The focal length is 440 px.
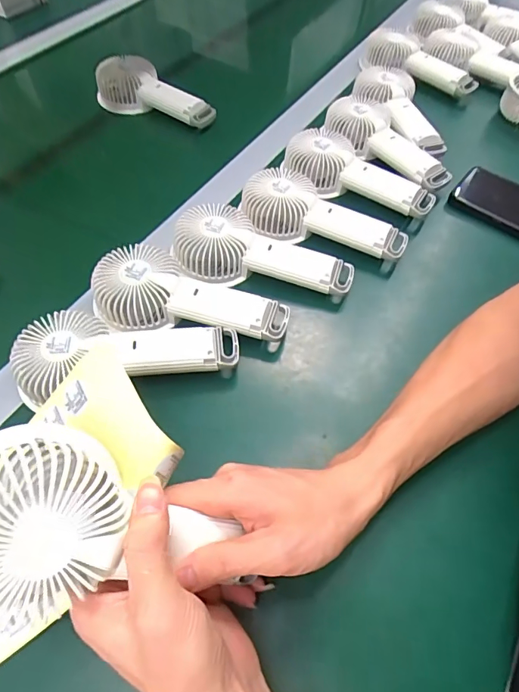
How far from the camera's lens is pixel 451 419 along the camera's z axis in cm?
30.5

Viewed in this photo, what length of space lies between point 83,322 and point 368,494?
0.842ft

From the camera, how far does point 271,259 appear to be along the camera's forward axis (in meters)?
0.413

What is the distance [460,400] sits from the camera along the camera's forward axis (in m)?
0.310

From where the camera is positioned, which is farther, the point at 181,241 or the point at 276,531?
the point at 181,241

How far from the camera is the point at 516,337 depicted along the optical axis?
1.065ft

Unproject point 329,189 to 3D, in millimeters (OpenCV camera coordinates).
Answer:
(81, -181, 504)

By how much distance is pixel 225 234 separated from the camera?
0.413m

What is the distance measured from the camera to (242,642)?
0.243 m

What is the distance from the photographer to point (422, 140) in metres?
0.533

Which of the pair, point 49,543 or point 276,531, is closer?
point 49,543

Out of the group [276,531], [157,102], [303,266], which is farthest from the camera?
[157,102]

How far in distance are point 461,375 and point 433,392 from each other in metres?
0.026

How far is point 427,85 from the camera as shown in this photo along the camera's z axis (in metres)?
0.635

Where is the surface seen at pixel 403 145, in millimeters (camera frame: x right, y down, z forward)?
(174, -242, 526)

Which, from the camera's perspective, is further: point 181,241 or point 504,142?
point 504,142

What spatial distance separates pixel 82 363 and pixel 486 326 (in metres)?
0.298

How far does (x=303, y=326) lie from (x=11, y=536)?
0.283 metres

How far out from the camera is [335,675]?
26.1 cm

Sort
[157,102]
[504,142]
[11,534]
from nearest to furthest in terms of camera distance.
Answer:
[11,534] < [157,102] < [504,142]

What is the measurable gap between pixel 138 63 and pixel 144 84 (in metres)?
0.033

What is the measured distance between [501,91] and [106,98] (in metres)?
0.566

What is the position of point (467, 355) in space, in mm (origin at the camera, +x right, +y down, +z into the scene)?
(158, 7, 332)
